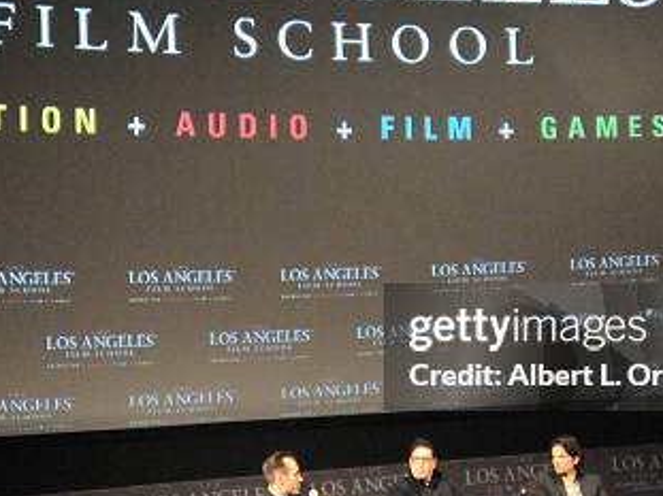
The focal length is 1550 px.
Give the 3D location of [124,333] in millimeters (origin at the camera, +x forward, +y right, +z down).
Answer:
(6965, -931, 384)

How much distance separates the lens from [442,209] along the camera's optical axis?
760 centimetres

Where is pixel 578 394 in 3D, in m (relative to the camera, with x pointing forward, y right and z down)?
(7.99, 1.26, 0.75)

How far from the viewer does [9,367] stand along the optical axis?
6735 millimetres

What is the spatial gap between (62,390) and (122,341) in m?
0.35

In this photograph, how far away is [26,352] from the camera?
22.2ft

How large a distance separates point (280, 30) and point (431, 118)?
88 cm

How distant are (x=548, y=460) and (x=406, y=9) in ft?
7.77

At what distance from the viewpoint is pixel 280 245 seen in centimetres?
728

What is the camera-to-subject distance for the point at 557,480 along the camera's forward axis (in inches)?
293

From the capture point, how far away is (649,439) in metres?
8.11

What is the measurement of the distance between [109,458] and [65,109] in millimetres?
1591

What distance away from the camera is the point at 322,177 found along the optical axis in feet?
24.2

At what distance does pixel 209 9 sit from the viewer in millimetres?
7163

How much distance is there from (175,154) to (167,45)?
502 mm

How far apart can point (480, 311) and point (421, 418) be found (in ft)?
1.98

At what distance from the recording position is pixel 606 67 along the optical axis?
796 cm

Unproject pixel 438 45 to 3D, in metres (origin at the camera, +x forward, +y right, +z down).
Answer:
(7.62, 0.52, -1.00)
